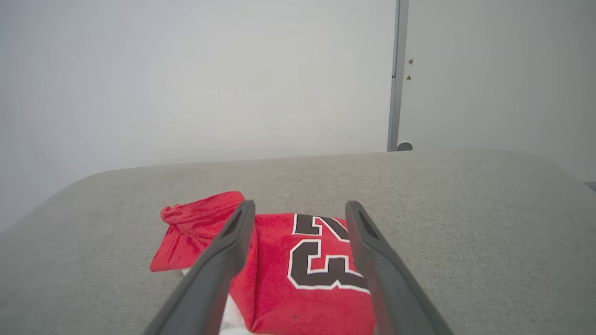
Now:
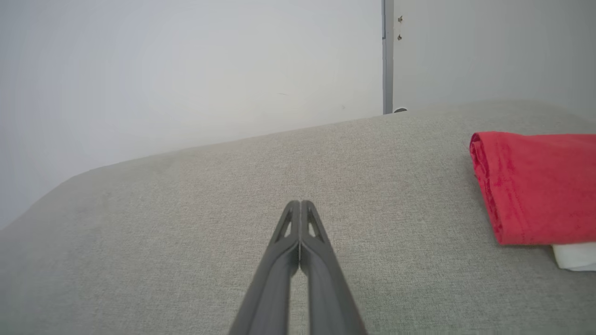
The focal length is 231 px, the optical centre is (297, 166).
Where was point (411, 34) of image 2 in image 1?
[421, 76]
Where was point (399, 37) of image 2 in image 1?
[409, 77]
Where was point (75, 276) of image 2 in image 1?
[85, 280]
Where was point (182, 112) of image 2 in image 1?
[197, 126]
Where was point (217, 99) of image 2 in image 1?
[231, 118]
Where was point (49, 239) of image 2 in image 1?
[63, 240]
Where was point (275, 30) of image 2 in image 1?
[292, 63]
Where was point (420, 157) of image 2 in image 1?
[411, 203]
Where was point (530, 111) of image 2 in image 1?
[523, 168]
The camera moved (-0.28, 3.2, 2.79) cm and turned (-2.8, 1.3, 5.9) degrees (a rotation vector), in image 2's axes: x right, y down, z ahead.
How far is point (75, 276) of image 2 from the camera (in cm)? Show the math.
Match in image 1: (85, 280)
Lens distortion: too large to triangulate
Depth ~ 26.4 cm
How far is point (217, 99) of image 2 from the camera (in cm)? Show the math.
Match in image 1: (231, 118)
Lens distortion: small
Without the rotation = (231, 118) rotated by (2.8, -1.3, -5.9) degrees = (219, 113)
Disparity in y = 113 - 99 = 14 px
Pixels from centre = 113 - 166 = -53 px
Depth = (focal length * move down - pixels from centre * move ahead) / disparity = (231 * 3.2 - (-53) * 2.79) / 14 = (739.2 - (-147.87)) / 14 = 887.07 / 14 = 63.4 cm
